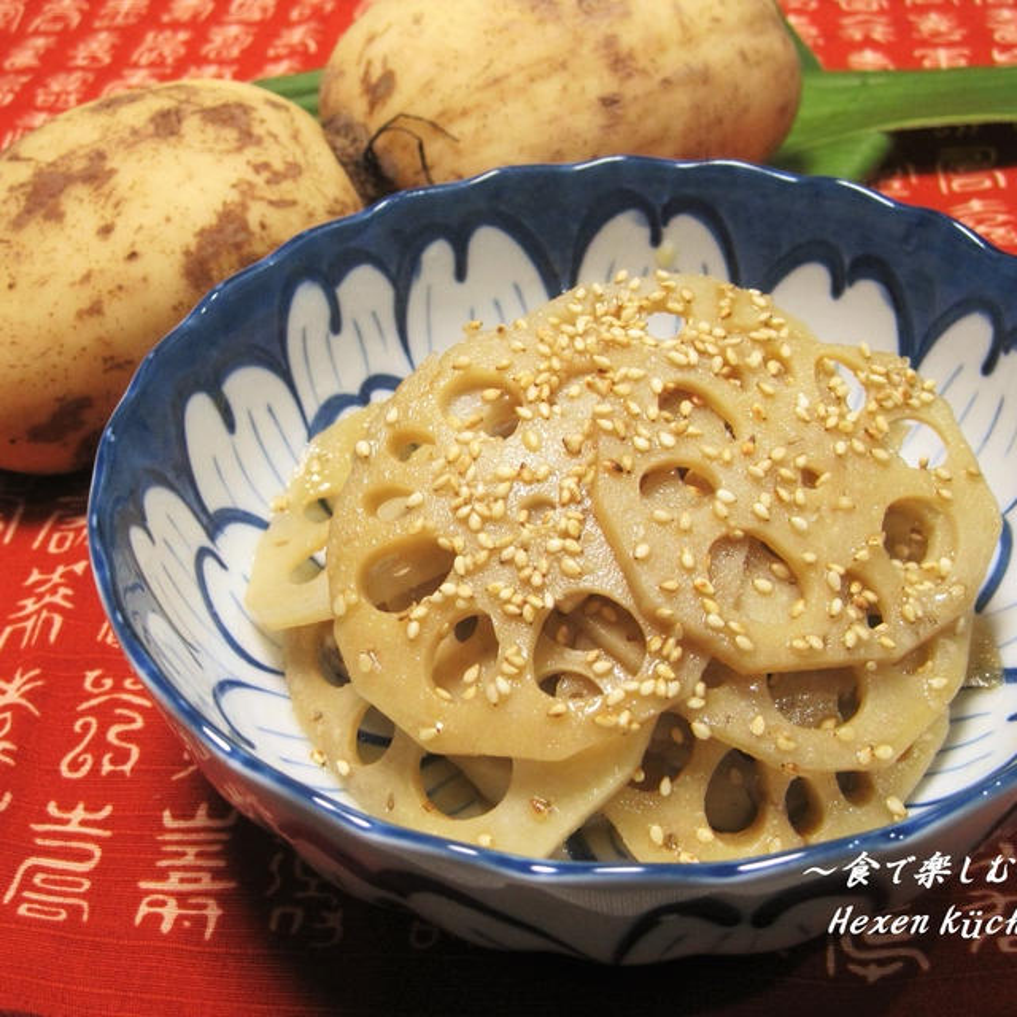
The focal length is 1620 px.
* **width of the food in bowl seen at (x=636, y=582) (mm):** 115
